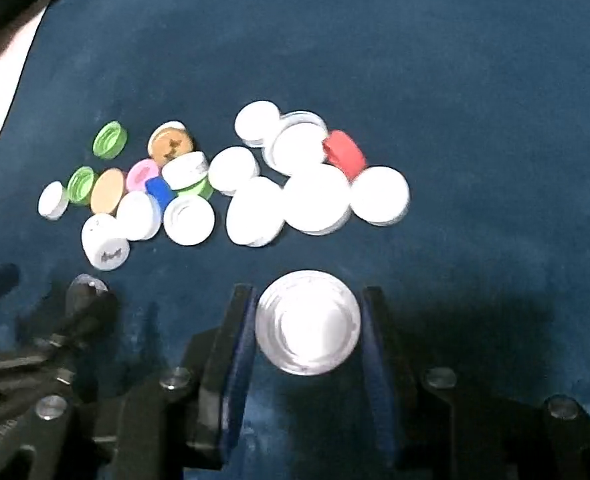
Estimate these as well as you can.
the white cap at pixel (309, 332) z-depth = 4.7in
nearer the camera, the surface at (2, 156) or the surface at (157, 97) = the surface at (157, 97)
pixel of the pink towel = not in frame
dark blue plush blanket (x, y) = (576, 111)
